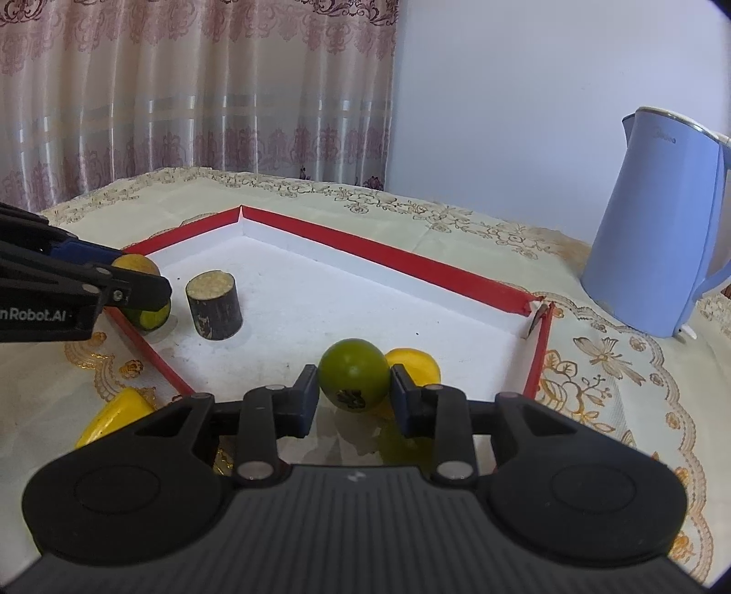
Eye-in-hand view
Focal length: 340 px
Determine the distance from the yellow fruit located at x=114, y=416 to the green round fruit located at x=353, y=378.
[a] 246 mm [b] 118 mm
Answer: b
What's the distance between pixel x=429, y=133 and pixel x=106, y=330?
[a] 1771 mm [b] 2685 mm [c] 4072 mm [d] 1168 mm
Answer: d
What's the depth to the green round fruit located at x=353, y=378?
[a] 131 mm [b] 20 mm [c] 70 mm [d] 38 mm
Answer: a
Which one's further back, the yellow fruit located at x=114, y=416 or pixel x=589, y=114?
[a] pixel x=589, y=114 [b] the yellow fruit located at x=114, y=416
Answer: a
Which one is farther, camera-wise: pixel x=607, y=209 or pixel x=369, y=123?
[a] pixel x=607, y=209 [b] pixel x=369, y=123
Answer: b
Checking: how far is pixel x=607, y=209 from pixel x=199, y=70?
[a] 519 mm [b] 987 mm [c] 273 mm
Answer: b
